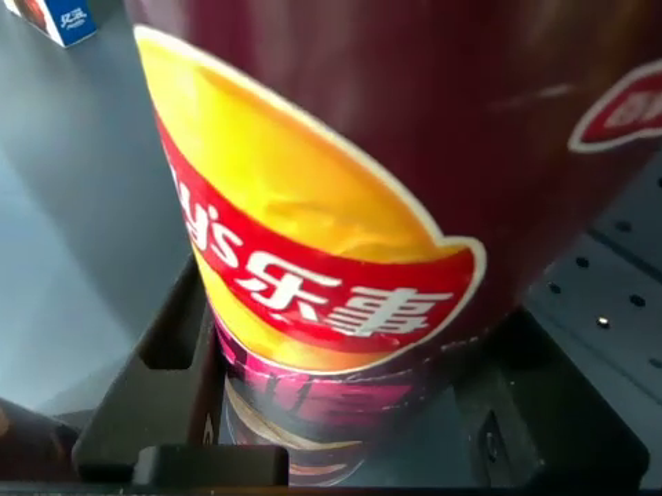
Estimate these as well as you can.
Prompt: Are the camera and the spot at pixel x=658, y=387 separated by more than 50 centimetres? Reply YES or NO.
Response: NO

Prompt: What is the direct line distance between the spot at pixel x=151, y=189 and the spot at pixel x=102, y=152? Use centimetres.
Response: 5.6

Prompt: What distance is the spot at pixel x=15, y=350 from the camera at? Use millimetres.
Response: 219

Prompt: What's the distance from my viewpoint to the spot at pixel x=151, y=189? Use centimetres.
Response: 28.8

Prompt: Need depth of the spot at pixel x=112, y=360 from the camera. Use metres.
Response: 0.218

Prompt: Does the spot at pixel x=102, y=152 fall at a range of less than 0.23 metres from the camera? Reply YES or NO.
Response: NO

